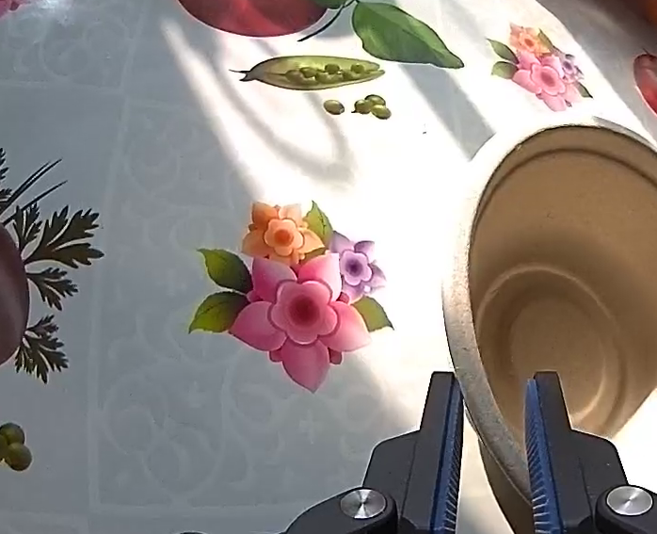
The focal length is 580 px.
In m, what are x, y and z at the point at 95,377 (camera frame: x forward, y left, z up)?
(0.146, 0.064, -0.029)

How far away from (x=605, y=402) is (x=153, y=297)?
14.9 centimetres

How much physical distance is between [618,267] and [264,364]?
0.126m

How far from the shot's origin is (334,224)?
0.185 metres

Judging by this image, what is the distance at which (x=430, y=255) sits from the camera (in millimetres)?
191

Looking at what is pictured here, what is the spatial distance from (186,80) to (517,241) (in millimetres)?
125

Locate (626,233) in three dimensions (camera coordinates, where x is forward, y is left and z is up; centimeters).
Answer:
(18.1, -10.3, 1.2)

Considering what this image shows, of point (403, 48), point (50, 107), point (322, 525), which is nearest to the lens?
point (322, 525)

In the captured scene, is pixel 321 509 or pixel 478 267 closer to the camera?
pixel 321 509

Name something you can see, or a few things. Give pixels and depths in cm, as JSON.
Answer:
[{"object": "tilted bowl", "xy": [605, 308], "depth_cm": 18.9}, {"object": "desk", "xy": [50, 137], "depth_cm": 16.9}]

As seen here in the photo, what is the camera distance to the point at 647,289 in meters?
0.184

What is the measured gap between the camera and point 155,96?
0.610ft

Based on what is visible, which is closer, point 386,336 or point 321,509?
point 321,509

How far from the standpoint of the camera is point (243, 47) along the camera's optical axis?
20.5 centimetres

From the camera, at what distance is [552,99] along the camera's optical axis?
0.805 feet

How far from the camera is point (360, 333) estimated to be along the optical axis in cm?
17.2

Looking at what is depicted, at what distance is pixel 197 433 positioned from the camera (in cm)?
14.8

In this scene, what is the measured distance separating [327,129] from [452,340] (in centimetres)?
10.7
